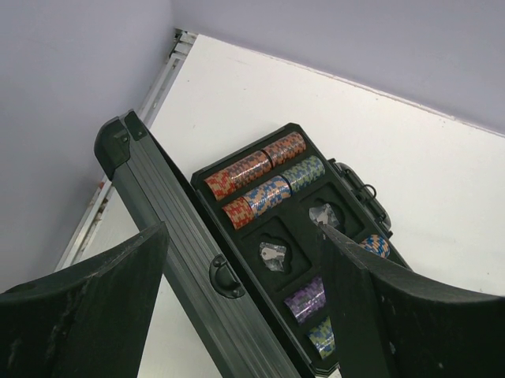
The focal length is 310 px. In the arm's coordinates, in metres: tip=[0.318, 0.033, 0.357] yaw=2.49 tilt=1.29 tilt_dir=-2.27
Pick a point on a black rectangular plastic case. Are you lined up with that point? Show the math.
Black rectangular plastic case: at (230, 297)
Where the gripper would land if lowered straight down: (228, 262)
Offset right in the image ≈ 0.003 m
Offset up in the image ≈ -0.023 m
Image right, in the arm's axes = (cos(yaw), sin(yaw)) = (cos(2.49), sin(2.49)) = (-0.795, 0.606)
Image up, in the arm's axes = (-sin(yaw), cos(yaw)) = (-0.606, -0.795)
Move = offset right * image right + offset up * image up = 0.003 * (-0.795, 0.606) + (-0.023) * (-0.606, -0.795) = (0.012, 0.020) m
Target = tip + move = (0.318, 0.033) + (0.012, 0.020) = (0.330, 0.053) m
Distance to move = sqrt(0.012^2 + 0.020^2) = 0.023 m
Lined up (within 0.02 m)? 0.023 >= 0.02, so no
